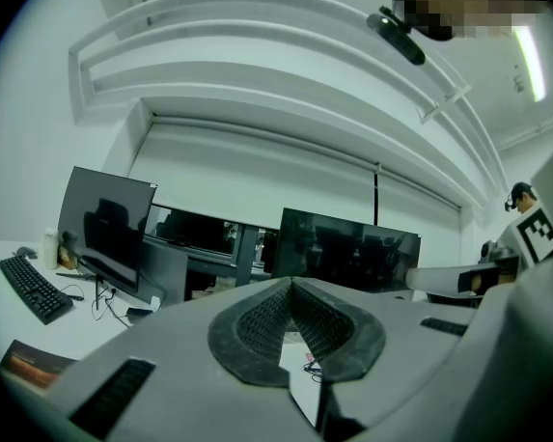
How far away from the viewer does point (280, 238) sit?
1.248 ft

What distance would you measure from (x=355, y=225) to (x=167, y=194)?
948mm

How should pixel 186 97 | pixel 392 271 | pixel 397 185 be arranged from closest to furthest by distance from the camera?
pixel 392 271 → pixel 186 97 → pixel 397 185

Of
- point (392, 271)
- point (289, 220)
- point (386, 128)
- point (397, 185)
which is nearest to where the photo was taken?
point (289, 220)

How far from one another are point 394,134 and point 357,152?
0.331 m

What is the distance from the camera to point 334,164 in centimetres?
89.2

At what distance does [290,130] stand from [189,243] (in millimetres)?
922

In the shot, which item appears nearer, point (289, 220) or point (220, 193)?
point (289, 220)

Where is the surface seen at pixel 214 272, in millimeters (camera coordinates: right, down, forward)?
(-358, 302, 801)

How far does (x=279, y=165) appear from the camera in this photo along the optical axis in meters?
0.839

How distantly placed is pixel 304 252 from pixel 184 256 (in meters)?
0.402

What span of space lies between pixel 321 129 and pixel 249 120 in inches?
17.28

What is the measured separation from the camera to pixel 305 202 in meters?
0.843

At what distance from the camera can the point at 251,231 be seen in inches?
32.16

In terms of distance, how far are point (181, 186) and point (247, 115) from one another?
1.842 feet

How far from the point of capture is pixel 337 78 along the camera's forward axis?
58.5cm

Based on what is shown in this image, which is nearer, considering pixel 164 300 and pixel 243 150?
pixel 164 300

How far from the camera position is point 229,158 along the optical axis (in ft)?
2.625

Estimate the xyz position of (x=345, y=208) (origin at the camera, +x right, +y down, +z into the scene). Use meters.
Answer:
(0.442, -0.074, 0.876)

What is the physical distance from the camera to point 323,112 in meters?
0.683

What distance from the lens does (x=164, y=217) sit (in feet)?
2.608

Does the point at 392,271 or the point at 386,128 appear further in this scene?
the point at 386,128

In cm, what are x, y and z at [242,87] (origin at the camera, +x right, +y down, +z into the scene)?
(-21.7, -79.2, 66.1)
